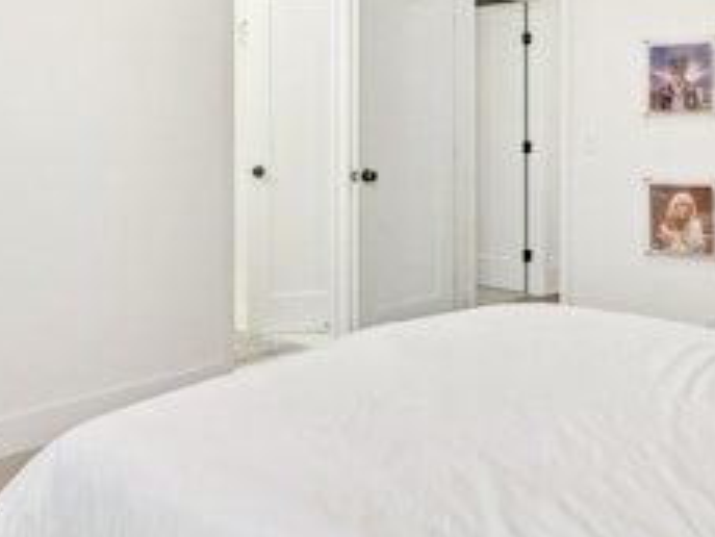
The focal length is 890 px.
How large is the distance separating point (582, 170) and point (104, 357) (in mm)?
2494

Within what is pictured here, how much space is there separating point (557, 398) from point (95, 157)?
259cm

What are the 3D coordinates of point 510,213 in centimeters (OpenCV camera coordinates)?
(122, -44, 687)

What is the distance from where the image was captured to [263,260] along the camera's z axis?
5.67m

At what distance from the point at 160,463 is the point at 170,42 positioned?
279 centimetres

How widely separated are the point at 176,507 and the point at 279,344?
12.6 ft

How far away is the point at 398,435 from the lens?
1.69 meters

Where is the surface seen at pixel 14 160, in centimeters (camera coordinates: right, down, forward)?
(-131, -44, 362)

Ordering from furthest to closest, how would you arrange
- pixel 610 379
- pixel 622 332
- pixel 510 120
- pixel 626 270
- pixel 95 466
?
pixel 510 120, pixel 626 270, pixel 622 332, pixel 610 379, pixel 95 466

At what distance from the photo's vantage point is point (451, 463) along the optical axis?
1.54m

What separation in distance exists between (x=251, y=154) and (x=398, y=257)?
132 cm

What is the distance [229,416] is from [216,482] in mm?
302

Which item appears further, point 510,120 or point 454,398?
point 510,120

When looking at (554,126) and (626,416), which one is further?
(554,126)

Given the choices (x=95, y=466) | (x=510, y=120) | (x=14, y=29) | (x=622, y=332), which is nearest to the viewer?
(x=95, y=466)

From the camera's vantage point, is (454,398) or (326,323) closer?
(454,398)

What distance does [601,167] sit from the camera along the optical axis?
4.55 metres

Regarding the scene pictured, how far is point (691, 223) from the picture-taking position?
4.18m

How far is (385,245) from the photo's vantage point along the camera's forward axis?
4.95 m

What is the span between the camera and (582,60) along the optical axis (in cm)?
452

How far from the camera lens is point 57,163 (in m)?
3.74

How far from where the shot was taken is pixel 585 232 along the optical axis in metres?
4.64

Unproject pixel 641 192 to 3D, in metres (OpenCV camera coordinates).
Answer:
(1.46, -0.39, 4.38)
